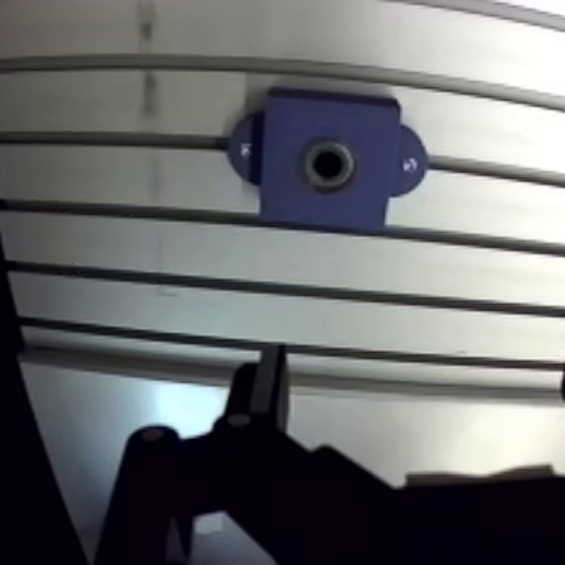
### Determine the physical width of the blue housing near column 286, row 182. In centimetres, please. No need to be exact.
8 centimetres

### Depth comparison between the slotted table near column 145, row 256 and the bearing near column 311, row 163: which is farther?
the slotted table

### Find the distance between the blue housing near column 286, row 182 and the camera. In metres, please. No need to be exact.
0.33 metres

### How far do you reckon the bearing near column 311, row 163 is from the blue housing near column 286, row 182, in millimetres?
19 millimetres

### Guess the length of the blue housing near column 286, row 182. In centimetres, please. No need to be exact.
12 centimetres

